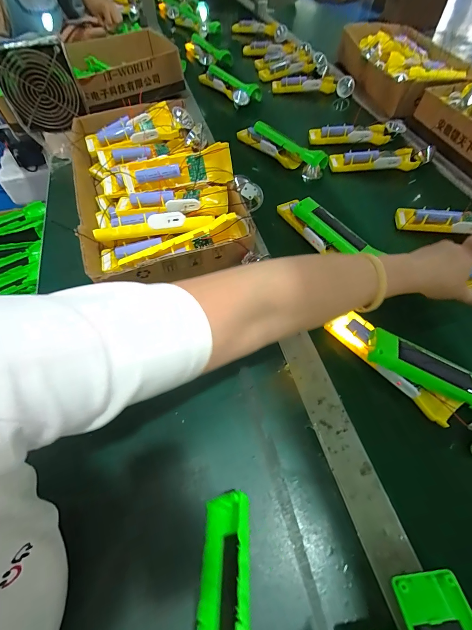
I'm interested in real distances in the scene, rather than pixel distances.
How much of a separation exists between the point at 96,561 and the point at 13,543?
0.099m

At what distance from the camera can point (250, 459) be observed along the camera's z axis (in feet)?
0.978

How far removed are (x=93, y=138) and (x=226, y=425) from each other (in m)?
0.542

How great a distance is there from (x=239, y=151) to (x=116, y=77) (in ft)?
1.021

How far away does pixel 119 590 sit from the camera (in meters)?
0.240

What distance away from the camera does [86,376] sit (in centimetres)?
16.2

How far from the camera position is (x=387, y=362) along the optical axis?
0.306 metres

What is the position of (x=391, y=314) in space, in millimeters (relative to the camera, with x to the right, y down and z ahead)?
(234, -1, 437)

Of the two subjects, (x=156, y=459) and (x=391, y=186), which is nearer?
(x=156, y=459)

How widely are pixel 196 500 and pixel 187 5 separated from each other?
167.9cm

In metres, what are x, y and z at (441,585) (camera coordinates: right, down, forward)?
(0.141, 0.185, 0.199)

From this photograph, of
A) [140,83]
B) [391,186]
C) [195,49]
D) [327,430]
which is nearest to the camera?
[327,430]

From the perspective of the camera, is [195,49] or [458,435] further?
[195,49]

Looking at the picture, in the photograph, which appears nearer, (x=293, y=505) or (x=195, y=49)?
(x=293, y=505)

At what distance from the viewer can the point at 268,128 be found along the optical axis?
58.4 centimetres

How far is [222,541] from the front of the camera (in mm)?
247

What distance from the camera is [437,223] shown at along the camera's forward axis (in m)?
0.467

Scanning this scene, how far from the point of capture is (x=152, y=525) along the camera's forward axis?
0.877ft

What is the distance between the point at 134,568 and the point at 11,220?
71.6 cm

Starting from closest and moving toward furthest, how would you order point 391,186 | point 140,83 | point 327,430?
point 327,430
point 391,186
point 140,83

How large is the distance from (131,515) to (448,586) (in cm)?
25.1

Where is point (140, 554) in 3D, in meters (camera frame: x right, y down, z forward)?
(-0.084, 0.210, 0.255)

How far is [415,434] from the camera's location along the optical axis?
336 millimetres
